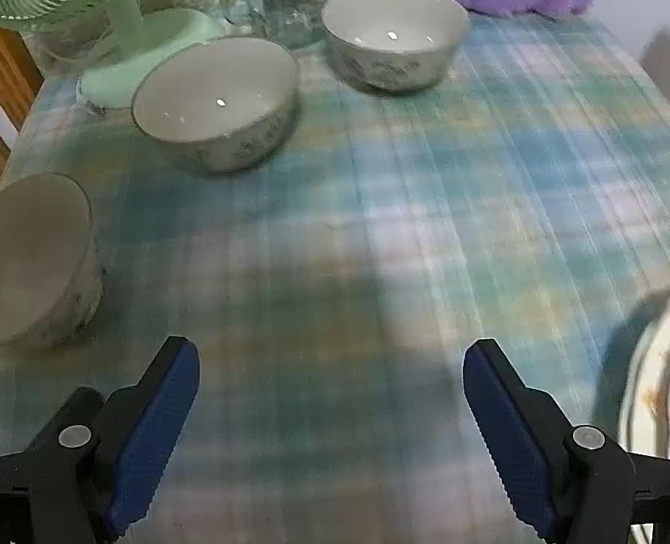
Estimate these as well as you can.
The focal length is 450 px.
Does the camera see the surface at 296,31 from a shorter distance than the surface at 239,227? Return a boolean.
false
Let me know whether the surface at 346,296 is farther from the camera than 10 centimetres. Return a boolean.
true
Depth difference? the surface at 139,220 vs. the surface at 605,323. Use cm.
6.3
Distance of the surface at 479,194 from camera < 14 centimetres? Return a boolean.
false
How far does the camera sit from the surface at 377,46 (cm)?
37.4
